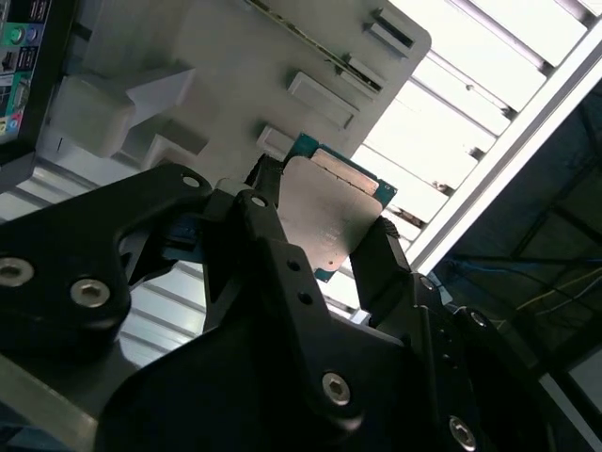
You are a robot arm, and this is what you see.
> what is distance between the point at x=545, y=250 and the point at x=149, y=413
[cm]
152.9 centimetres.
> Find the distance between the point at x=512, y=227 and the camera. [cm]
127.7 centimetres.
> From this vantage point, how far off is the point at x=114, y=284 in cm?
6.7 centimetres.
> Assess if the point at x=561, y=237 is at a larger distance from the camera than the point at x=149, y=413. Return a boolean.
True
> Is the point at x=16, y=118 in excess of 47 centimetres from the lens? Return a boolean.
False
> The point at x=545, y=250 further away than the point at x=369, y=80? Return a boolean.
True
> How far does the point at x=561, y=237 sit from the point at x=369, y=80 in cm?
133.1 centimetres.
